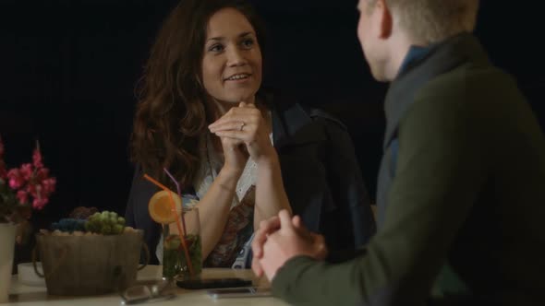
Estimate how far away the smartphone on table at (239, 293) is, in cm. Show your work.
Endpoints: (208, 294), (271, 291)
Real size ≈ 11.9 cm
Size in pixels = √((271 − 208)² + (294 − 291)²) = 63 px
Focal length ≈ 1500 px
Depth = focal length × real size ÷ size in pixels = 1500 × 11.9 ÷ 63 = 283.3 cm
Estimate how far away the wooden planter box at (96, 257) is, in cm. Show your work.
Endpoints: (37, 251), (142, 247)
Real size ≈ 19.8 cm
Size in pixels = √((142 − 37)² + (251 − 247)²) = 105 px
Depth = focal length × real size ÷ size in pixels = 1500 × 19.8 ÷ 105 = 282.9 cm
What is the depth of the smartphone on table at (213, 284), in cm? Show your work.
Endpoints: (176, 285), (252, 282)
Real size ≈ 14.7 cm
Size in pixels = √((252 − 176)² + (285 − 282)²) = 76 px
Depth = focal length × real size ÷ size in pixels = 1500 × 14.7 ÷ 76 = 290.1 cm
